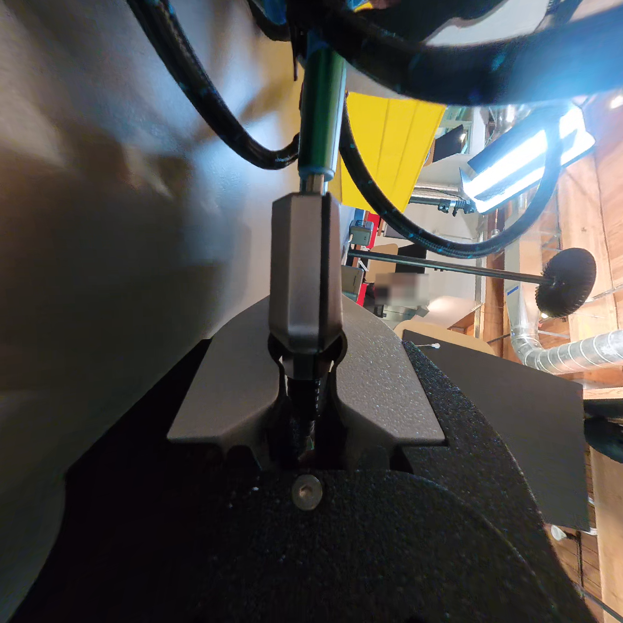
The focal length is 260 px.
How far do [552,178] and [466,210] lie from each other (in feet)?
3.11

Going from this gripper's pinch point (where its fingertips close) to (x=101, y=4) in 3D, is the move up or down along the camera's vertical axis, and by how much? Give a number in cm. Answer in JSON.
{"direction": "up", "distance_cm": 5.3}

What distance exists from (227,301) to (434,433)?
102mm

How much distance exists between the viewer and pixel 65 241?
0.179 ft

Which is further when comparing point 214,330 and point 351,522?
point 214,330

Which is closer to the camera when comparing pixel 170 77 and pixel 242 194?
pixel 170 77

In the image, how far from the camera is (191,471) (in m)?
0.06

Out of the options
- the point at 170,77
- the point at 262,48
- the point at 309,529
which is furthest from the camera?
the point at 262,48

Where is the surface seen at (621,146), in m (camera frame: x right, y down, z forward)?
(3.703, -1.973, 3.125)

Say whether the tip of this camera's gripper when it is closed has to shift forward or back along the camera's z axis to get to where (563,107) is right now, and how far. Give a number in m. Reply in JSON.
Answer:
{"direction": "forward", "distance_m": 0.502}

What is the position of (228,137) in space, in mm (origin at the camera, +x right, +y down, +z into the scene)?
(-22, -47, 70)

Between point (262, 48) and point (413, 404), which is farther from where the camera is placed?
point (262, 48)

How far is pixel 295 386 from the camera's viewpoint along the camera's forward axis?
8.7 centimetres

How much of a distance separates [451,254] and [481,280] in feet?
18.63

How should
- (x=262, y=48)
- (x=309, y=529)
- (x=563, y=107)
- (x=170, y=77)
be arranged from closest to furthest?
(x=309, y=529) < (x=170, y=77) < (x=262, y=48) < (x=563, y=107)

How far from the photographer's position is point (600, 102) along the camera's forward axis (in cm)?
355.0

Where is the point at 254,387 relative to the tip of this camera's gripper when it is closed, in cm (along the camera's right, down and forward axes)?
(-1.5, 3.0, -6.9)

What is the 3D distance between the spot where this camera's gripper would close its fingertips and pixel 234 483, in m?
0.10

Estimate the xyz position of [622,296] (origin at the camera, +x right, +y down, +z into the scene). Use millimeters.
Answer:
(3291, -156, 2769)

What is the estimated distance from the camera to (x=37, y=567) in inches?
2.47

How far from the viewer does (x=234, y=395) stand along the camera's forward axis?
0.07 meters

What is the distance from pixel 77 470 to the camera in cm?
6.8

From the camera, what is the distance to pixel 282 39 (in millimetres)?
115

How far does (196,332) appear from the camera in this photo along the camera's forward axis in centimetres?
10.8

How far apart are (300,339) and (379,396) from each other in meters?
0.03

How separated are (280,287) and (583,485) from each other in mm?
810
